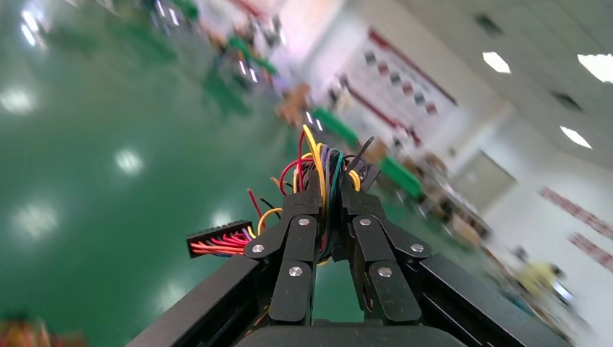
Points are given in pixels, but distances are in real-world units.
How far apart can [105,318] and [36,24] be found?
2963mm

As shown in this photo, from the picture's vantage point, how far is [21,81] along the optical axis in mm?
2175

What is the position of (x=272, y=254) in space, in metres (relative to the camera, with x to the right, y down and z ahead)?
(-0.011, 0.024, 0.099)

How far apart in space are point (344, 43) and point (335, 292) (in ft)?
13.481

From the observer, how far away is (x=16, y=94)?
6.744 ft

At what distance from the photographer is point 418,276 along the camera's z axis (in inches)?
3.75

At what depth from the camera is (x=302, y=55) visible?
201.96 inches

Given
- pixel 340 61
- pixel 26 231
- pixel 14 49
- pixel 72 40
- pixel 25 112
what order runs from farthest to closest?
1. pixel 340 61
2. pixel 72 40
3. pixel 14 49
4. pixel 25 112
5. pixel 26 231

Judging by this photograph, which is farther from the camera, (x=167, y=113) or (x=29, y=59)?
(x=167, y=113)

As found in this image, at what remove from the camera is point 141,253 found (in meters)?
1.717

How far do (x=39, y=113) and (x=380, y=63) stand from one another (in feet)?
14.566

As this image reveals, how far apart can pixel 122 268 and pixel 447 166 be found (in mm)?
5145

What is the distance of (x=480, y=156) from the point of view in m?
5.348

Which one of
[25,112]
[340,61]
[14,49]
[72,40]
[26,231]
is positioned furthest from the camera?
[340,61]

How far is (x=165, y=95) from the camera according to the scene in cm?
331.9

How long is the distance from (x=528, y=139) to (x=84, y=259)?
20.134ft

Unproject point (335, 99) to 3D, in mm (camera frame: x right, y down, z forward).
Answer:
(456, -1303, 5287)

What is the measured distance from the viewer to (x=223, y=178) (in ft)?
9.152

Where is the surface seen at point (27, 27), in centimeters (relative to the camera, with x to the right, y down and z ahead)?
(-244.9, -130.7, 272.5)

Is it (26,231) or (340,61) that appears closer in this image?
(26,231)

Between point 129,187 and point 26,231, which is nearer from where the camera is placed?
point 26,231

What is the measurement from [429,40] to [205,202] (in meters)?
4.392

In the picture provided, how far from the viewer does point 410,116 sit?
5263 mm
